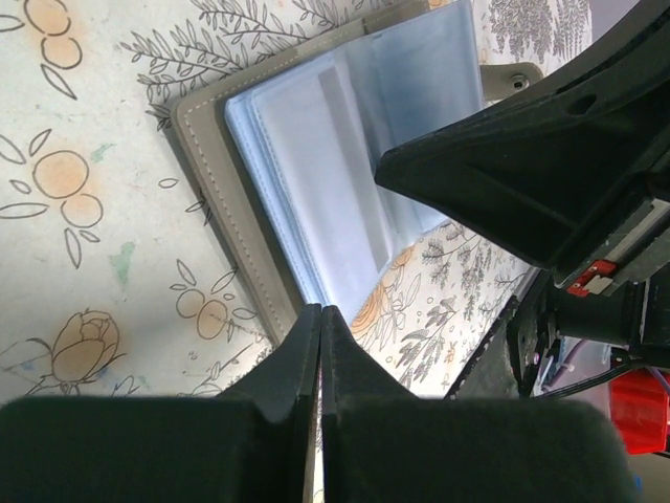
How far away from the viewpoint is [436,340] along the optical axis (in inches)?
10.39

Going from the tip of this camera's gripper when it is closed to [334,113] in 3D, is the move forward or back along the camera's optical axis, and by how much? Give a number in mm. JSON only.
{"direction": "forward", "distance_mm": 20}

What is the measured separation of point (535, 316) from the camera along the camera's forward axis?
0.372 metres

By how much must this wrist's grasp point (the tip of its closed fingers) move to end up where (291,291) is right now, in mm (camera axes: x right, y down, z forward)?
(-12, -5, 19)

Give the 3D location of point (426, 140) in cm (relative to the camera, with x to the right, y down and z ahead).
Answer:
(3.6, -4.4, 17.9)

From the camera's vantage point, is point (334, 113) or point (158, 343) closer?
point (158, 343)

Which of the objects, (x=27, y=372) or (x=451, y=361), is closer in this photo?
(x=27, y=372)

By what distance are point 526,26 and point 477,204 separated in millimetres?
241

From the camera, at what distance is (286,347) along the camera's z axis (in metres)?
0.103

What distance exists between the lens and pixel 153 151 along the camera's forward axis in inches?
4.96

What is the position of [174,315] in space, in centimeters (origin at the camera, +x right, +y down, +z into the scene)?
(-4.8, 1.9, 13.4)

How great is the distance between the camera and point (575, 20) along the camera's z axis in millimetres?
453

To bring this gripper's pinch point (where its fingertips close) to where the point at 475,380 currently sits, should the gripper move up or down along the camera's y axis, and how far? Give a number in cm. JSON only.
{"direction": "down", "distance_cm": 6.8}

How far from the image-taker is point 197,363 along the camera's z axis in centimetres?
14.1

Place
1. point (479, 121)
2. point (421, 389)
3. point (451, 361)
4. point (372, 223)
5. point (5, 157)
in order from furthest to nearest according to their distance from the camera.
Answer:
point (451, 361)
point (421, 389)
point (372, 223)
point (479, 121)
point (5, 157)

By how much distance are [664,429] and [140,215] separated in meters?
0.885

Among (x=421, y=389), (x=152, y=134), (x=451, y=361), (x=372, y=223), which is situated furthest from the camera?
(x=451, y=361)

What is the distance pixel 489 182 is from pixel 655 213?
0.181 feet

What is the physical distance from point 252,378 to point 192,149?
7.7 centimetres

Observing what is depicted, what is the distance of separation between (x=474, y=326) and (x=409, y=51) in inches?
7.35

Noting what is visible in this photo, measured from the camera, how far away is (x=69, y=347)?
0.112 metres

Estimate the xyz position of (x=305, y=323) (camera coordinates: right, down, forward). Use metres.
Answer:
(-0.008, 0.020, 0.122)

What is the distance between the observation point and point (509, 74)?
24.3 centimetres

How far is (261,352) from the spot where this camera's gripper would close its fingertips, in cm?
3.0

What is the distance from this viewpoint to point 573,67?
0.162 metres

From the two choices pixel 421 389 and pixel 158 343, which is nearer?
pixel 158 343
